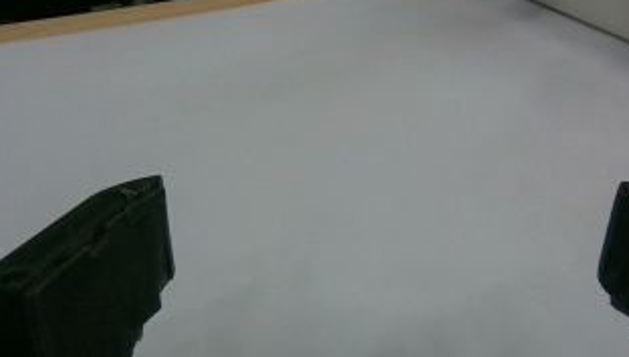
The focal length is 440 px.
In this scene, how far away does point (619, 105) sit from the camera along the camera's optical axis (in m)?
0.29

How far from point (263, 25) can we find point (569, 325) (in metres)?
0.32

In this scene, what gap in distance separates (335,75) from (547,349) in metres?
0.22

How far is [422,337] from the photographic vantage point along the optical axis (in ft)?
0.54

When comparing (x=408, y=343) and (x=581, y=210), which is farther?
(x=581, y=210)

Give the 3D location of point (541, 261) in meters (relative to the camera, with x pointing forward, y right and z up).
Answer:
(0.190, 0.102, -0.037)

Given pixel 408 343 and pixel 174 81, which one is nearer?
pixel 408 343

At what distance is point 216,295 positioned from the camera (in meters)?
0.18

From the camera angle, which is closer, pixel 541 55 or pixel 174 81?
pixel 174 81

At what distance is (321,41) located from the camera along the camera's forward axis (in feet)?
1.17

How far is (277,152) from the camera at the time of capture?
0.814 ft

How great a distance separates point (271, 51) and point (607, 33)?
30.5 centimetres

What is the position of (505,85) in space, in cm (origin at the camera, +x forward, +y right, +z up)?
(30.7, 13.8, 6.7)

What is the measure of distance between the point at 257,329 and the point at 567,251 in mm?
143

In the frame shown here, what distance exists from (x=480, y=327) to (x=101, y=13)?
0.45 meters

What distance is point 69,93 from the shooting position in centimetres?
29.3

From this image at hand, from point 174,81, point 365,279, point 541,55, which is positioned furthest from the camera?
point 541,55

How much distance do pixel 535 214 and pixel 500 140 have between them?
0.06m

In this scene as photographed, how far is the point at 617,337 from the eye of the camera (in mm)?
161

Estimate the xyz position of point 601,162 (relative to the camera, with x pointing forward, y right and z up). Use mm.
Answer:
(242, 167, 9)

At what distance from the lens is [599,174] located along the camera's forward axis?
234 millimetres

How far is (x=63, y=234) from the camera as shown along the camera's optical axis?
0.07 metres

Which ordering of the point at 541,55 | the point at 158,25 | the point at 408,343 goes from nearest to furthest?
the point at 408,343 → the point at 541,55 → the point at 158,25
